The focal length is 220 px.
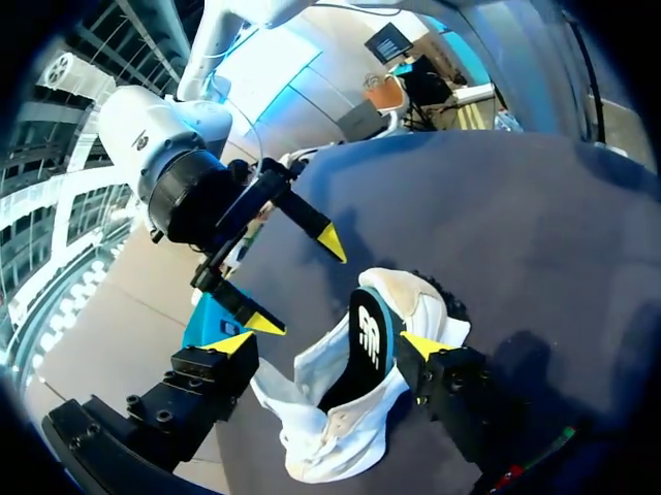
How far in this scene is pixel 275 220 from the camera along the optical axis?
2.947 feet

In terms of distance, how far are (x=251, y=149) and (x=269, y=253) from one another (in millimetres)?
1634

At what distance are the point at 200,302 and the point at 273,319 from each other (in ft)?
2.10

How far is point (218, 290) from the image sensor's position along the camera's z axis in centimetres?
18.5

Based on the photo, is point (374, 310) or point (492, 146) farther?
point (492, 146)

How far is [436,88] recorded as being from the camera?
64.04 inches

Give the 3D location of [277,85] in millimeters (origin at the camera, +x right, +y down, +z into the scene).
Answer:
(-418, -1367, 1357)

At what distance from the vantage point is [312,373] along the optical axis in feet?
0.64

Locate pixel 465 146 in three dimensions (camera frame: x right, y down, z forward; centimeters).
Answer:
(23.6, -18.3, 29.1)

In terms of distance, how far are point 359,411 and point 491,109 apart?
216.3 cm

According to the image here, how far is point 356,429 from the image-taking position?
0.13 meters

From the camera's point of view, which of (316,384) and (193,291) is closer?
(316,384)

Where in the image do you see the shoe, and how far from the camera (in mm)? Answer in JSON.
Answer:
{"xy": [331, 434], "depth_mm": 123}

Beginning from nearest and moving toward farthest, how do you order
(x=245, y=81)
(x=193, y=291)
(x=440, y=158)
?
1. (x=440, y=158)
2. (x=245, y=81)
3. (x=193, y=291)

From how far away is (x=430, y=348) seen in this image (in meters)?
0.08

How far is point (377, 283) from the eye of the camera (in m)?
0.16

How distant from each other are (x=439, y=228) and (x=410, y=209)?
7.4 cm

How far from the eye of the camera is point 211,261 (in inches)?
7.24
